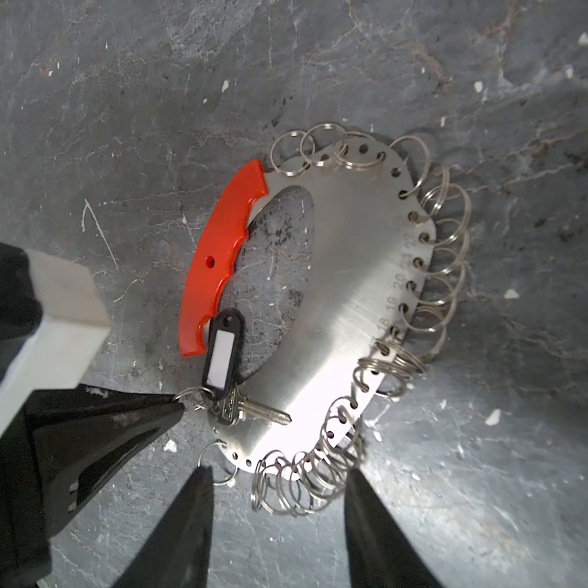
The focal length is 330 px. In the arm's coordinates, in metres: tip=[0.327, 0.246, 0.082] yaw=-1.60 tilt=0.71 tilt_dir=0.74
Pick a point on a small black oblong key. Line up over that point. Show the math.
Small black oblong key: pixel (227, 325)
Going straight down, the gripper lands at: (359, 413)
Gap right in the image: about -0.078 m
Gap up in the image: about 0.036 m
Image right, in the arm's axes = (cos(yaw), sin(yaw)) = (cos(-1.60), sin(-1.60)) = (-0.029, -1.000)
Image up, in the arm's axes = (-sin(yaw), cos(yaw)) = (1.000, -0.029)
Move = gap right * image right + gap up * image up = -0.078 * (-0.029, -1.000) + 0.036 * (1.000, -0.029) = (0.038, 0.077) m
Goal = tip + move = (0.327, 0.246) + (0.038, 0.077) = (0.365, 0.323) m
Length of the move = sqrt(0.038^2 + 0.077^2) = 0.086 m
Lined up to begin with (within 0.02 m)? 0.086 >= 0.02, so no
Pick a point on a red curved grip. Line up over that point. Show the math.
Red curved grip: pixel (224, 235)
Going straight down, the gripper lands at: (359, 413)
Gap right in the image: about -0.079 m
Gap up in the image: about 0.085 m
Image right, in the arm's axes = (cos(yaw), sin(yaw)) = (cos(-1.60), sin(-1.60)) = (-0.029, -1.000)
Image up, in the arm's axes = (-sin(yaw), cos(yaw)) = (1.000, -0.029)
Move = gap right * image right + gap up * image up = -0.079 * (-0.029, -1.000) + 0.085 * (1.000, -0.029) = (0.087, 0.077) m
Goal = tip + move = (0.327, 0.246) + (0.087, 0.077) = (0.414, 0.323) m
Length of the move = sqrt(0.087^2 + 0.077^2) = 0.116 m
Lined up to begin with (within 0.02 m)? 0.116 >= 0.02, so no
